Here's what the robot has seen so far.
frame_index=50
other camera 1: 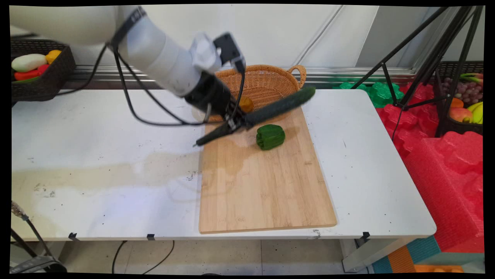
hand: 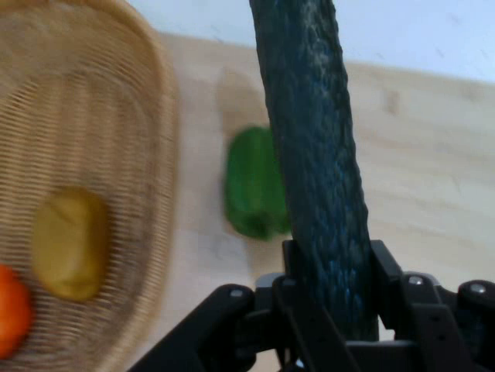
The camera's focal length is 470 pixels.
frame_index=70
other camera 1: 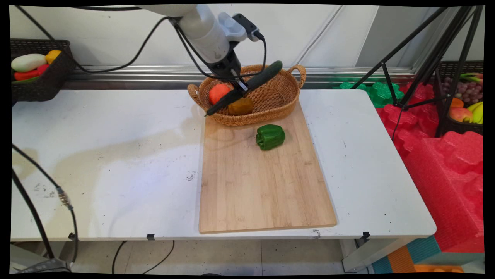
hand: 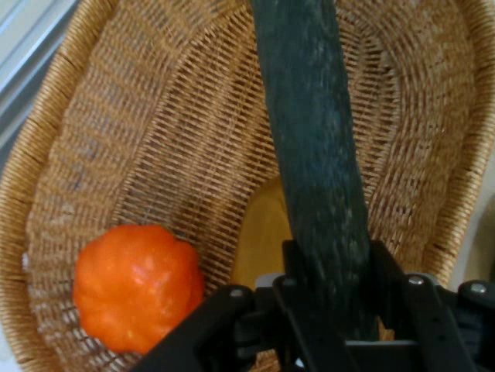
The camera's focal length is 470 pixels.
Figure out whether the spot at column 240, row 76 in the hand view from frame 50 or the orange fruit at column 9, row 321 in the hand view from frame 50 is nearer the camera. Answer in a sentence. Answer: Between the spot at column 240, row 76 in the hand view from frame 50 and the orange fruit at column 9, row 321 in the hand view from frame 50, the nearer to the camera turns out to be the orange fruit at column 9, row 321 in the hand view from frame 50.
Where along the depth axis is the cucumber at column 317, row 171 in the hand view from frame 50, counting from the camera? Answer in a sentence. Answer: The z-distance from the camera to the cucumber at column 317, row 171 in the hand view from frame 50 is 157 millimeters.
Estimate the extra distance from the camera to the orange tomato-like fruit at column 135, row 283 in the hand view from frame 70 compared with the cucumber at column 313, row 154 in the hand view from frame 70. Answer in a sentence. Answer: From the camera, the orange tomato-like fruit at column 135, row 283 in the hand view from frame 70 is more distant than the cucumber at column 313, row 154 in the hand view from frame 70 by 111 millimeters.
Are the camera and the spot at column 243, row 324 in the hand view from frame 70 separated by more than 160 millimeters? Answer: no
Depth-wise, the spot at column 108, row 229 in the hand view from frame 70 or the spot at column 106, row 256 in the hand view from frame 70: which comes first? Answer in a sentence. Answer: Checking the spot at column 108, row 229 in the hand view from frame 70 against the spot at column 106, row 256 in the hand view from frame 70, the one with less depth is the spot at column 106, row 256 in the hand view from frame 70.
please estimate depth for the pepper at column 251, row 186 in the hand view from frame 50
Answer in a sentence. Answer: The z-distance from the camera to the pepper at column 251, row 186 in the hand view from frame 50 is 339 millimeters.
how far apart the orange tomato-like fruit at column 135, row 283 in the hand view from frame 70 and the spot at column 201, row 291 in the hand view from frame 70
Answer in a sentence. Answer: Measured in 3D, the distance from the orange tomato-like fruit at column 135, row 283 in the hand view from frame 70 to the spot at column 201, row 291 in the hand view from frame 70 is 47 millimeters.
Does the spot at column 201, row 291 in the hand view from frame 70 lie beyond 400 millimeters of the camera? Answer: no
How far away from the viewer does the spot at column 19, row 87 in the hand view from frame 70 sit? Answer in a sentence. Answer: As far as I can tell, the spot at column 19, row 87 in the hand view from frame 70 is 384 millimeters from the camera.
